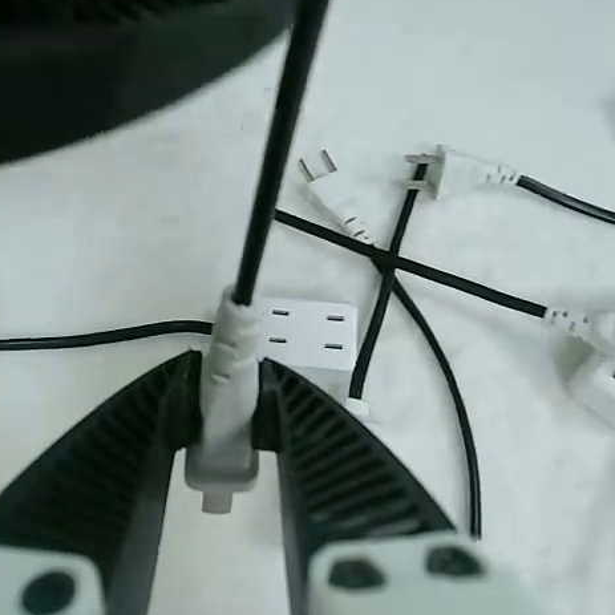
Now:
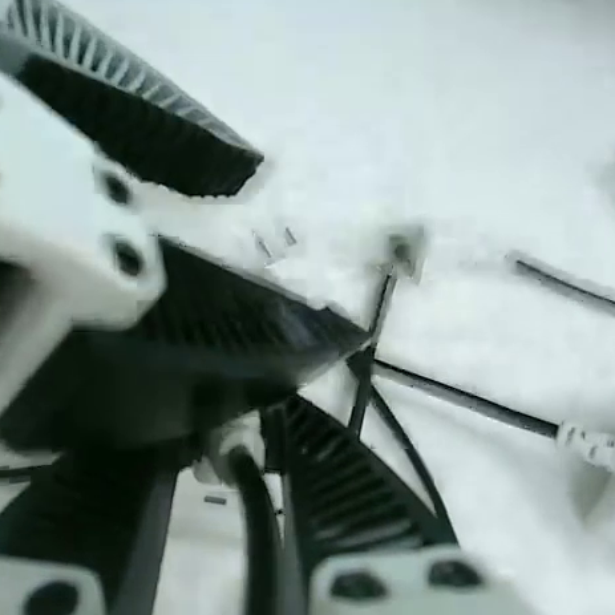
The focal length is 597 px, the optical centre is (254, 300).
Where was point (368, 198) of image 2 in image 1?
[395, 127]
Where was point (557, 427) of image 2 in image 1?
[545, 308]
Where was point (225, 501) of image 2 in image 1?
hidden
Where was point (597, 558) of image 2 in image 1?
[573, 410]
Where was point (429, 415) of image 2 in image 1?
[443, 302]
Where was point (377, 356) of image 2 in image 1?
[400, 254]
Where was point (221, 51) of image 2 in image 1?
hidden
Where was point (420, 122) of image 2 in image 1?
[442, 60]
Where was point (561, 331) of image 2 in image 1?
[556, 237]
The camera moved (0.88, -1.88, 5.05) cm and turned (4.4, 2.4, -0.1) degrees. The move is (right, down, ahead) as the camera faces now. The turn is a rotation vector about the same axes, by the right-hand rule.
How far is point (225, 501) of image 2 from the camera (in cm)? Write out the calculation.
Same point in image 1: hidden, so can't triangulate
Estimated depth ≈ 19.3 cm
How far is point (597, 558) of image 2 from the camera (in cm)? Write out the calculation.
Same point in image 1: (573, 410)
Lens distortion: small
With the camera's turn undone = (573, 410) rotated by (-4.4, -2.4, 0.1) degrees = (546, 456)
Disparity in y = 456 − 558 = -102 px
Pixels from centre = 456 − 300 = 156 px
Depth = (focal length × move down − pixels from centre × move ahead) / disparity = (597 × (-1.88) − 156 × 5.05) / (-102) = (-1122.36 − 787.8) / (-102) = -1910.16 / (-102) = 18.7 cm
